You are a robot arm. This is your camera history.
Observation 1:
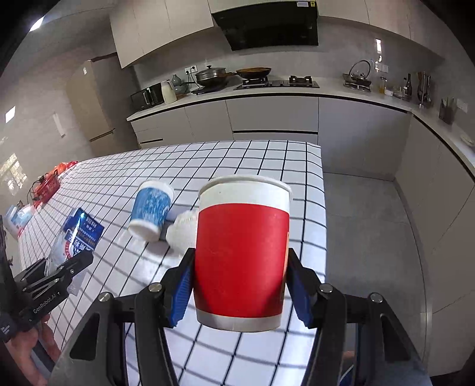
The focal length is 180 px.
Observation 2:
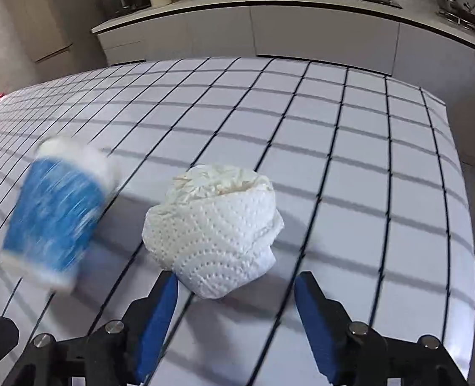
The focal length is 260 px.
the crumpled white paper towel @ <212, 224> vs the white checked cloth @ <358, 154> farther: the white checked cloth
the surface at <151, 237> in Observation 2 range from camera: 0.12m
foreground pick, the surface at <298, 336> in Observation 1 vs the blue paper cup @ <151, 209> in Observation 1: the surface at <298, 336> in Observation 1
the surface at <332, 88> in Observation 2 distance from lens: 0.23m
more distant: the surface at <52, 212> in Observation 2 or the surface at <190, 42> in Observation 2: the surface at <190, 42> in Observation 2
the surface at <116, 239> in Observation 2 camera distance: 0.15m
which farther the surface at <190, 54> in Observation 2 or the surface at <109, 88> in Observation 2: the surface at <190, 54> in Observation 2
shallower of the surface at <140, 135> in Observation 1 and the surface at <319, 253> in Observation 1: the surface at <319, 253> in Observation 1
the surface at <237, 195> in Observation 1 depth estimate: 0.09m
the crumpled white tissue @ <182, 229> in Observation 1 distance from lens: 0.22m
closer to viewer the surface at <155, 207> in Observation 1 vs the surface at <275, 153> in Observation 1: the surface at <155, 207> in Observation 1
